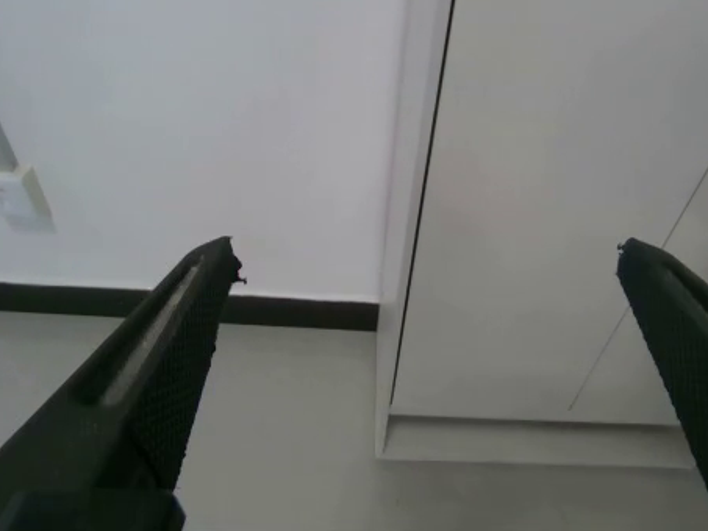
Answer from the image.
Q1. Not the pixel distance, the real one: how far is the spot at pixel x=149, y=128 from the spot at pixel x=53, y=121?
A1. 0.128 m

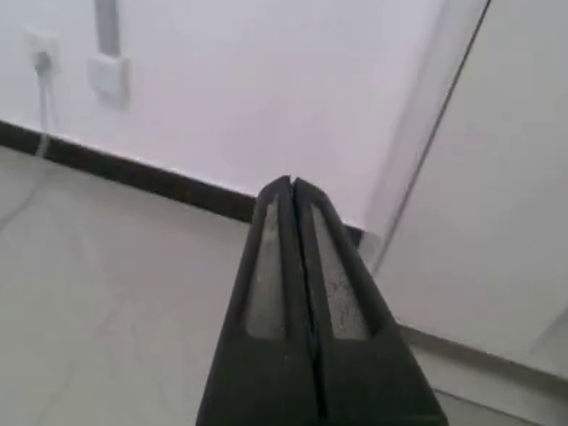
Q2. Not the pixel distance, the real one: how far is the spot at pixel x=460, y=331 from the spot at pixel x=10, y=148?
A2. 1.038 m

